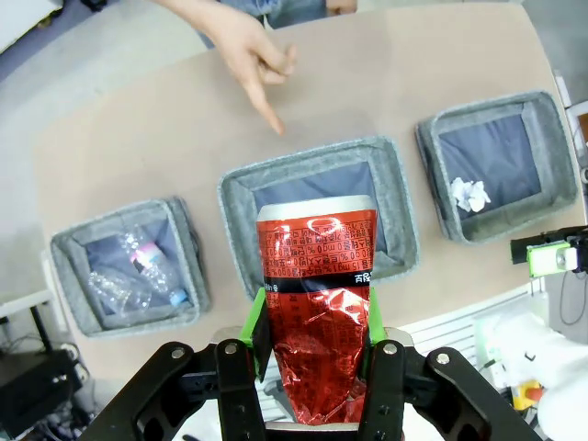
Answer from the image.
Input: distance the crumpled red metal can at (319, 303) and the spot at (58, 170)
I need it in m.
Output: 0.737 meters.
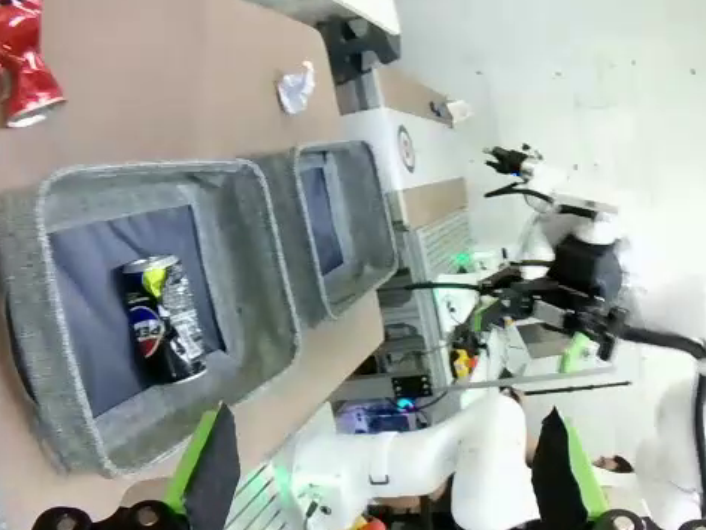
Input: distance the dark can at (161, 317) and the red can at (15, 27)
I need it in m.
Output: 0.273 meters.
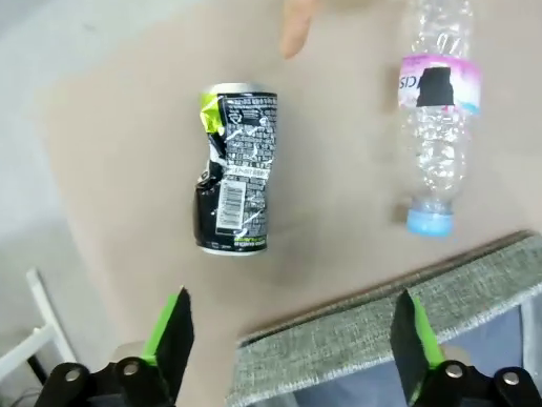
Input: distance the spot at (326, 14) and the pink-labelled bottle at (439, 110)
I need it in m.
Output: 0.113 meters.
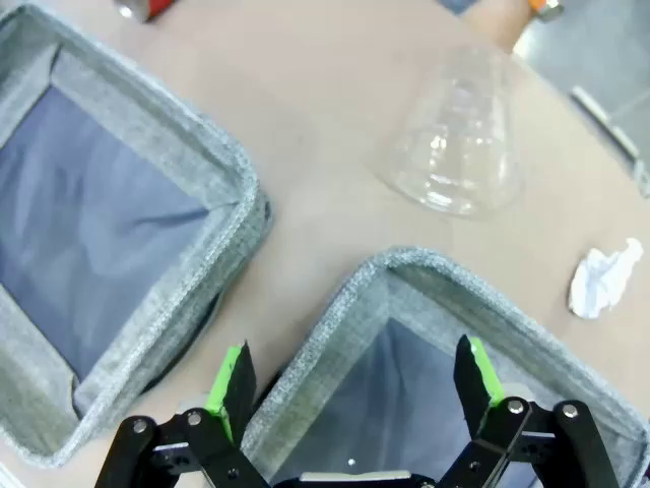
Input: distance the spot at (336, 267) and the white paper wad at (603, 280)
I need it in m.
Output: 0.217 meters.
